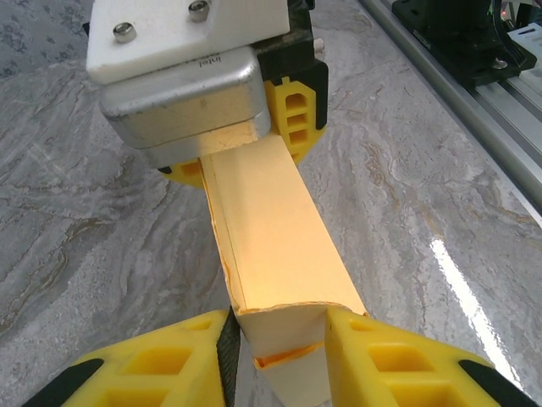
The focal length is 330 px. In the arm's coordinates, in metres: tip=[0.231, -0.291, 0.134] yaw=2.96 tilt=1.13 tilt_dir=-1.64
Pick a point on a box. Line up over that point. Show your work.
Box: pixel (271, 229)
Going straight down, the gripper lands at: (281, 330)
Error right in the image ~ -0.003 m
Error up in the image ~ 0.034 m
Image right, in the arm's axes = (cos(yaw), sin(yaw)) = (cos(2.96), sin(2.96)) = (-0.984, 0.181)
Image up, in the arm's axes = (-sin(yaw), cos(yaw)) = (-0.181, -0.984)
Move = error right * image right + error up * image up = -0.003 * (-0.984, 0.181) + 0.034 * (-0.181, -0.984) = (-0.003, -0.034) m
Target = tip + move = (0.231, -0.291) + (-0.003, -0.034) = (0.228, -0.325) m
Distance to move = sqrt((-0.003)**2 + (-0.034)**2) = 0.034 m
Lined up to begin with (within 0.02 m)? 0.034 >= 0.02, so no
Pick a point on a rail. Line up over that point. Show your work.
Rail: pixel (474, 93)
Going straight down, the gripper lands at: (281, 330)
Error right in the image ~ 0.162 m
Error up in the image ~ 0.250 m
Image right, in the arm's axes = (cos(yaw), sin(yaw)) = (cos(2.96), sin(2.96)) = (-0.984, 0.181)
Image up, in the arm's axes = (-sin(yaw), cos(yaw)) = (-0.181, -0.984)
Move = error right * image right + error up * image up = 0.162 * (-0.984, 0.181) + 0.250 * (-0.181, -0.984) = (-0.205, -0.217) m
Target = tip + move = (0.231, -0.291) + (-0.205, -0.217) = (0.026, -0.508) m
Distance to move = sqrt((-0.205)**2 + (-0.217)**2) = 0.299 m
Lined up to begin with (within 0.02 m)? 0.299 >= 0.02, so no
